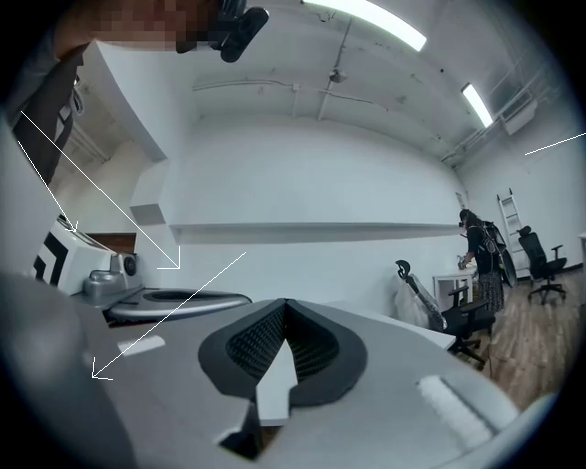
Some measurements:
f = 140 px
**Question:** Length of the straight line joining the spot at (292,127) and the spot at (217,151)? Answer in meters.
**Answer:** ~0.99m

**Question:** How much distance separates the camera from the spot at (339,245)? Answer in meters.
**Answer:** ~1.38m

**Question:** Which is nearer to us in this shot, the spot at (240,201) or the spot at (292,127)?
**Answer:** the spot at (240,201)

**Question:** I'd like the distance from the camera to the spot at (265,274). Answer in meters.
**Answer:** ~1.21m

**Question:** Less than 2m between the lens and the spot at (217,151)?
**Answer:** yep

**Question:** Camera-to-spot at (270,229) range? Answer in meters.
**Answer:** ~1.33m

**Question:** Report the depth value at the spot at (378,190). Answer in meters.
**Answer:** ~1.48m

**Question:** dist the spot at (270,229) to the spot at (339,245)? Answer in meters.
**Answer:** ~0.72m

